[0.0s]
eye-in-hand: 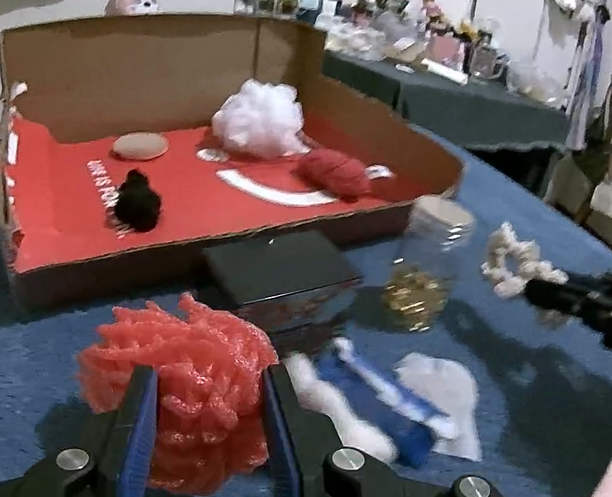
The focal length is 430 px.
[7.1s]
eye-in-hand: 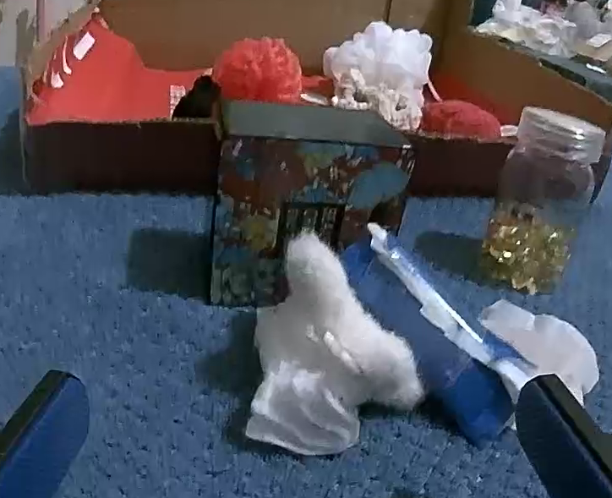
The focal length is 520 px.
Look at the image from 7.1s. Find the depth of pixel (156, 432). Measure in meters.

Looks like 0.134 metres.

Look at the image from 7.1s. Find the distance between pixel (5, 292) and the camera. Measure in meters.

Approximately 0.169 metres.

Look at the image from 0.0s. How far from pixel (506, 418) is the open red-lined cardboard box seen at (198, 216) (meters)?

About 0.260 metres, straight-line.

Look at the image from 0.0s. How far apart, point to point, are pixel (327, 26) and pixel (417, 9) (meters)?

About 0.843 metres, straight-line.

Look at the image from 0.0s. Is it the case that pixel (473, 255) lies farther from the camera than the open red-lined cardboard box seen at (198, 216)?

Yes.

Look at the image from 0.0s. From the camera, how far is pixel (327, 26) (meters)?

Looks like 1.113 metres.

